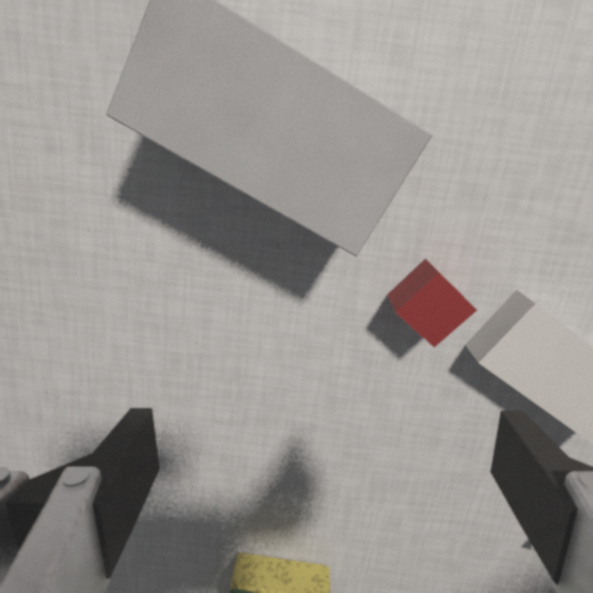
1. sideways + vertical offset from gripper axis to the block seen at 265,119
2.0 cm to the left, 7.8 cm up
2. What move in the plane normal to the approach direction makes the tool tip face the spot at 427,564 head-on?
7.8 cm to the right, 19.6 cm down
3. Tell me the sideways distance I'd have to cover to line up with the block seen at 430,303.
5.4 cm to the right
